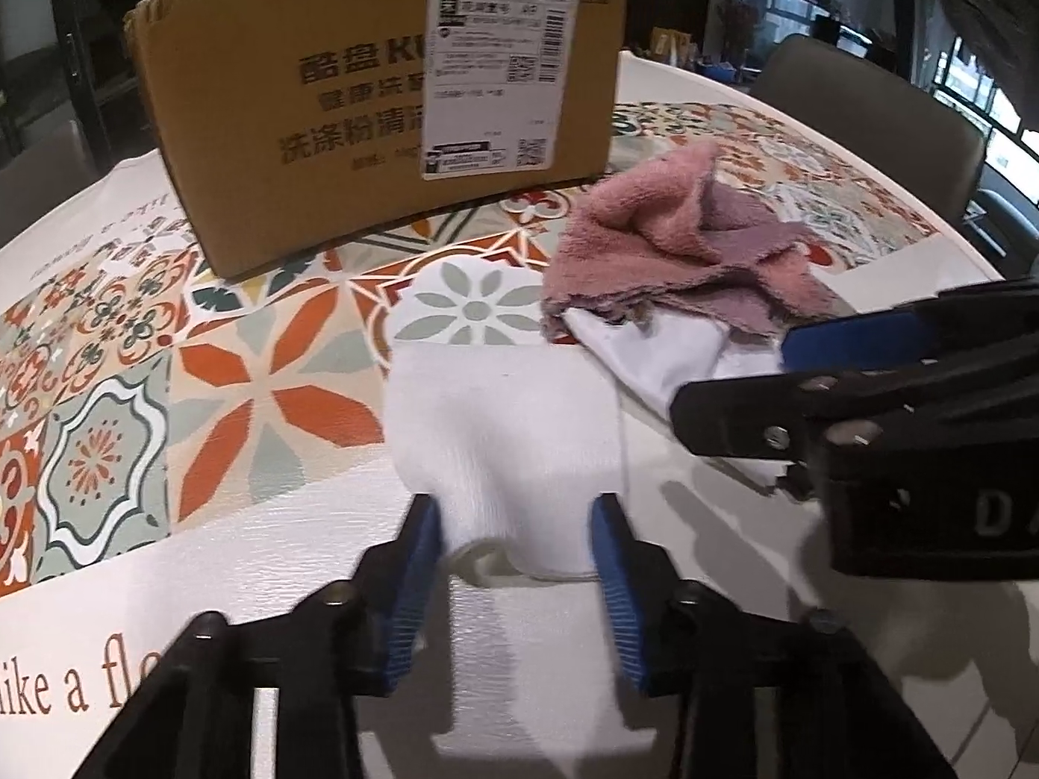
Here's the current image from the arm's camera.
The white cloth at pixel [504, 432] measures 70 millimetres across.
Between the white cloth at pixel [504, 432] and the pink fuzzy cloth at pixel [653, 233], the one that comes first in depth is the white cloth.
